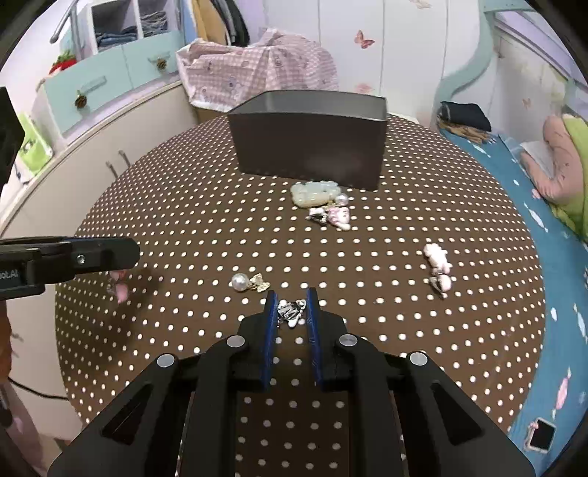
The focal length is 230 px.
3D dist the silver charm located at [291, 312] to point [268, 409] ... 0.058 meters
sensor-to-silver charm located at [291, 312] distance ... 0.128 meters
the dark box located at [309, 147] camera distance ... 0.184 meters
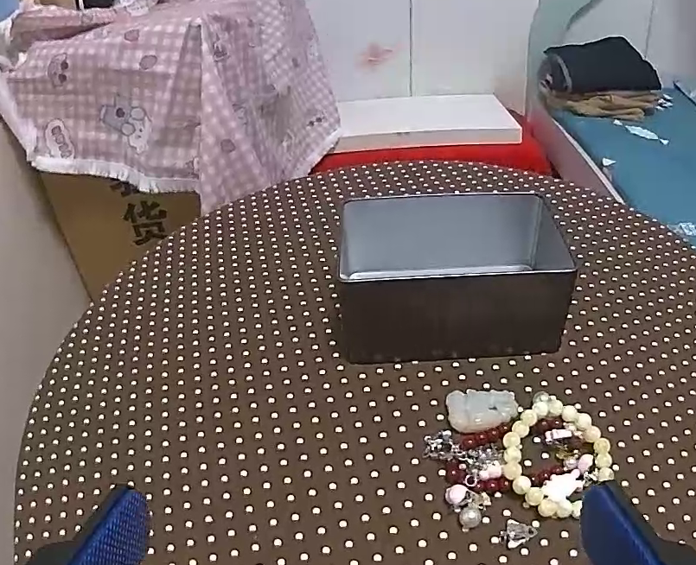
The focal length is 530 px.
3D dist the empty grey metal box located at [451, 287] to point [466, 488] ... 0.115 meters
sensor-to-round dotted table located at [239, 451] distance ... 0.301 meters
the pale jade pendant located at [479, 409] camera distance ... 0.298 meters
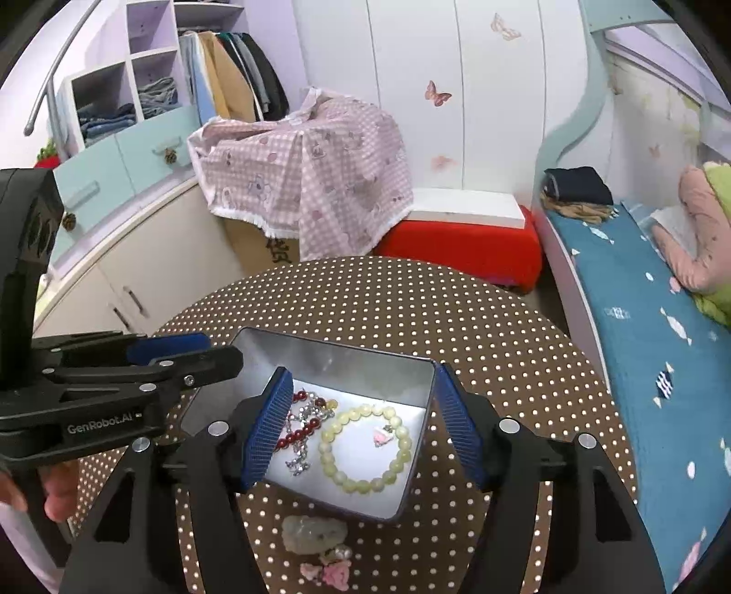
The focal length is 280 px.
3D dist the pale translucent stone located at [313, 533] to the silver metal tin located at [347, 361] ... 0.124 meters
sensor-to-pale translucent stone located at [313, 533] distance ... 0.140 meters
point [294, 483] camera distance ... 0.168 meters
